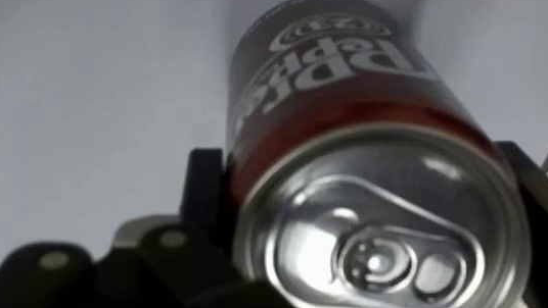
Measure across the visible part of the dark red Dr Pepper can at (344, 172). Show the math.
Real span: about 5.1 cm
Edge pixels: (229, 175), (508, 169)
Apparent span = sqrt((508 - 229)^2 + (175 - 169)^2) = 279 px
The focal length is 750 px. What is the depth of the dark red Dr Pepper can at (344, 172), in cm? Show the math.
Distance from the camera = focal length * real span / apparent span = 750 * 5.1 / 279 = 13.7 cm
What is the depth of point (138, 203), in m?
0.257
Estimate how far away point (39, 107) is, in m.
0.243
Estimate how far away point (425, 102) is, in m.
0.138
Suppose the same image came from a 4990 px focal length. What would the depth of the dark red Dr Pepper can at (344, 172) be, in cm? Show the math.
Distance from the camera = focal length * real span / apparent span = 4990 * 5.1 / 279 = 91.2 cm
